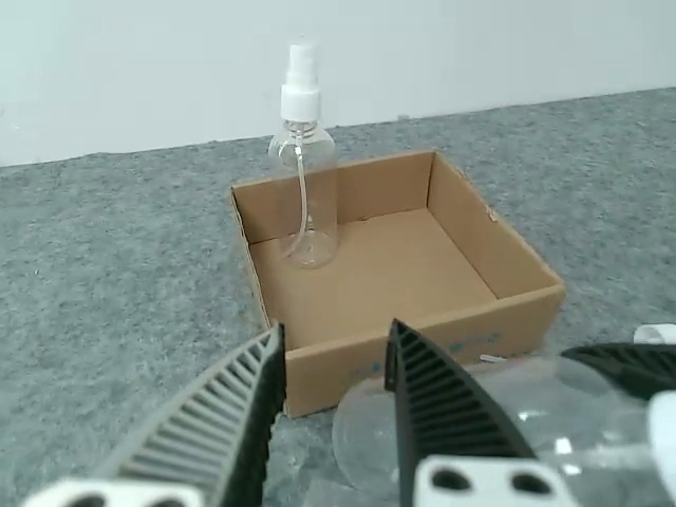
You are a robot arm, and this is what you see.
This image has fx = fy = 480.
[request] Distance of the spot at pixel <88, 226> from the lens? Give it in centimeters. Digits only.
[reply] 42.6
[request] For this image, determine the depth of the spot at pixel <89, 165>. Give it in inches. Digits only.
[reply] 19.4
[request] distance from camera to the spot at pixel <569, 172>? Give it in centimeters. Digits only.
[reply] 48.5
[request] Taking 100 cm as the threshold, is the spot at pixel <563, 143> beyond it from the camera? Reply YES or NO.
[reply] NO
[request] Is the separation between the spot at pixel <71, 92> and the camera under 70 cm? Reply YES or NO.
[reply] YES
